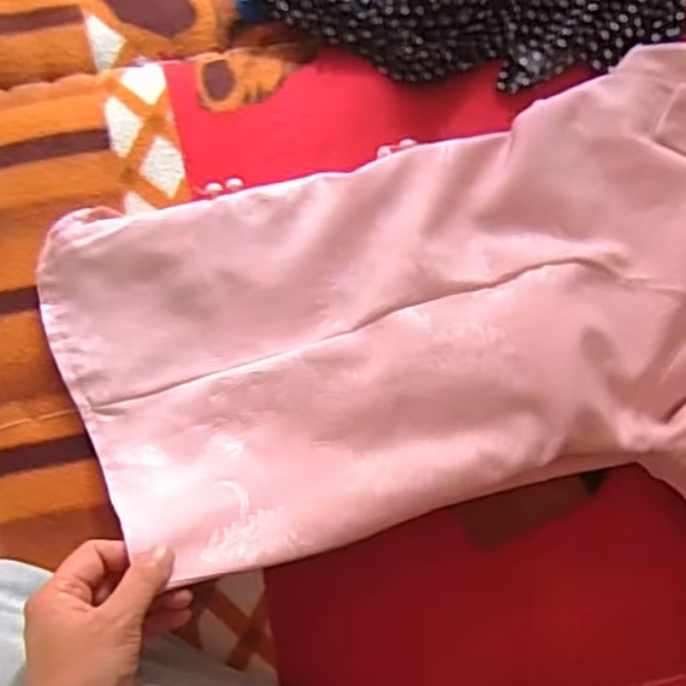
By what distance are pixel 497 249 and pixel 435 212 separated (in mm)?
46

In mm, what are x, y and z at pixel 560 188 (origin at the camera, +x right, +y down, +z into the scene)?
(140, -98, 534)

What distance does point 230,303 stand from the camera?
1.675 ft

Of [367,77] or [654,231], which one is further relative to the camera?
[367,77]

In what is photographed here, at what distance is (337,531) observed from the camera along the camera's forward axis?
42.9 centimetres

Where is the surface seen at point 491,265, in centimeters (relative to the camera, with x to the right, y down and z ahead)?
(9.3, -4.7, 51.1)

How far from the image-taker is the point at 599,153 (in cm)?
53.1

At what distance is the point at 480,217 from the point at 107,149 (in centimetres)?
25.2

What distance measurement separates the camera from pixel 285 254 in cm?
51.6

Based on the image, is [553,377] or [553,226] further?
[553,226]

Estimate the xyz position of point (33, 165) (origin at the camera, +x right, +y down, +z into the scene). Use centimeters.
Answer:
(-20.8, -11.7, 54.4)

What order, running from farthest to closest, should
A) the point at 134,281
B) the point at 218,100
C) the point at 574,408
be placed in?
1. the point at 218,100
2. the point at 134,281
3. the point at 574,408

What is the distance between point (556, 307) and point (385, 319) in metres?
0.102

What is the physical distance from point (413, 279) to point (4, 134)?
0.294 meters

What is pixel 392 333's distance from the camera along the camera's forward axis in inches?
19.21

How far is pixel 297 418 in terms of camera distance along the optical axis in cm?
47.9

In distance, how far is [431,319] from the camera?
1.600ft

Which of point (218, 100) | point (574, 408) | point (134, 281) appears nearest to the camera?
point (574, 408)

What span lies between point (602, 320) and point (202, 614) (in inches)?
11.94

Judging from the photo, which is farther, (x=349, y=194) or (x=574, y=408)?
(x=349, y=194)

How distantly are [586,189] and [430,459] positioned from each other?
0.211m

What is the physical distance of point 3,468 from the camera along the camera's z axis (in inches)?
19.22

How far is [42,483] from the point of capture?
0.480 m
